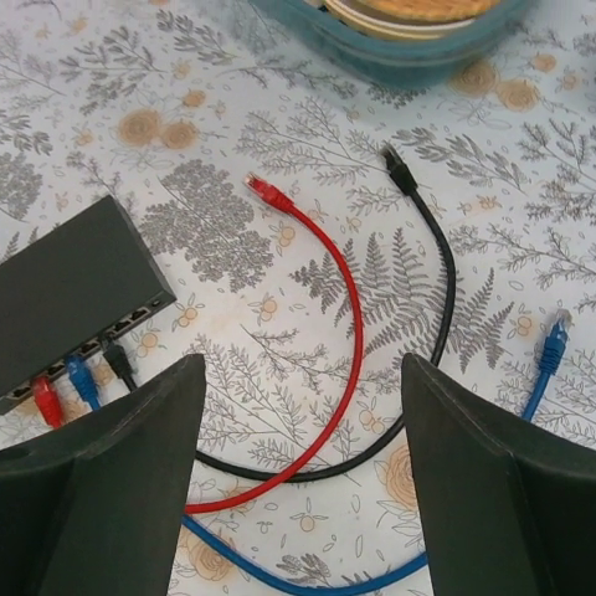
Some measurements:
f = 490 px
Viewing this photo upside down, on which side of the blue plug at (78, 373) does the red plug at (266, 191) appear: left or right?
left
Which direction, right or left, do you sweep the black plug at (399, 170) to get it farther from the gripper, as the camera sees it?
right
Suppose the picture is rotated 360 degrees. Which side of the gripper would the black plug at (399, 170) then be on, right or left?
right
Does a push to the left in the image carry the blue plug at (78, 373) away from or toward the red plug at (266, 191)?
away from
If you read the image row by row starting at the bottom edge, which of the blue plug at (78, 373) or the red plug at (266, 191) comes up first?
the blue plug
